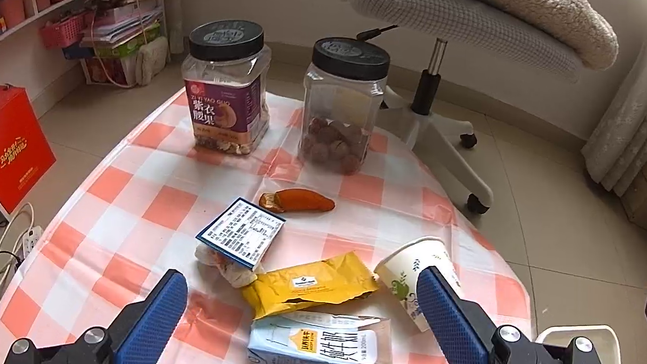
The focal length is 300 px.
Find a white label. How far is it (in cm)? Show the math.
Location: (244, 232)
Edges: (219, 216), (268, 246)
Size in pixels = sqrt((268 - 219)**2 + (246 - 216)**2) = 57 px
Actual size ~ 5.6 cm
Distance from the camera = focal length * actual size / size in pixels = 300 * 5.6 / 57 = 29.5 cm
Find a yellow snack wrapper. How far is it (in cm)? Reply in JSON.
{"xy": [342, 278], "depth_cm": 29.6}
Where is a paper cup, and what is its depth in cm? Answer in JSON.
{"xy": [399, 269], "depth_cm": 26.8}
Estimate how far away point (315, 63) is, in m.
0.324
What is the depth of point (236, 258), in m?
0.244
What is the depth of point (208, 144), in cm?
41.7
